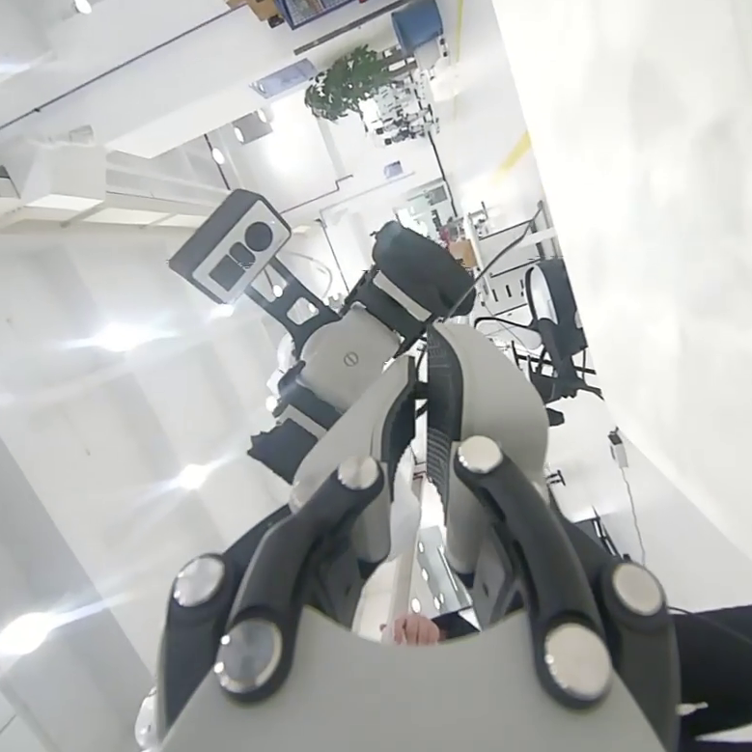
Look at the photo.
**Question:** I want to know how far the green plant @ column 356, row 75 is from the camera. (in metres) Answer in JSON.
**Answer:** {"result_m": 5.155}

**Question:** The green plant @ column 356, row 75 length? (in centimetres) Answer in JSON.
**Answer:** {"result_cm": 104.9}

